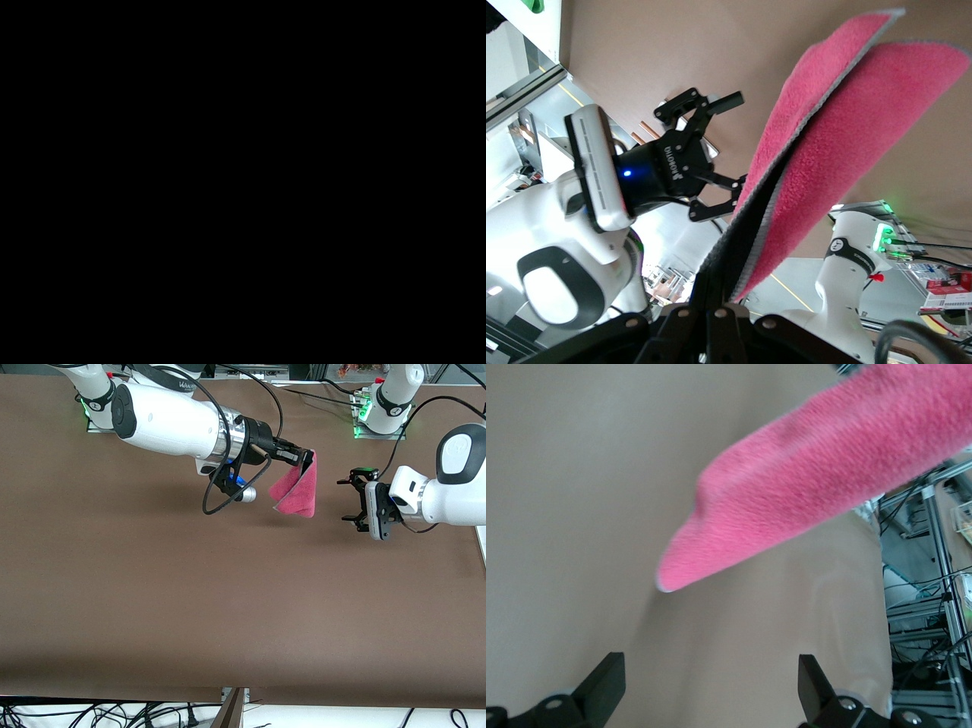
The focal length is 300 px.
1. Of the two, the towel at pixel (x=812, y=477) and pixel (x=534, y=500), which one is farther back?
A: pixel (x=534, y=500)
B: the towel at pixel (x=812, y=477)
A
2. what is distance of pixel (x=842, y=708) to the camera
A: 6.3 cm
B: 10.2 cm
B
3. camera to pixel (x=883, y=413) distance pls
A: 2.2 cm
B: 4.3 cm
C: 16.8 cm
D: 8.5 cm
C
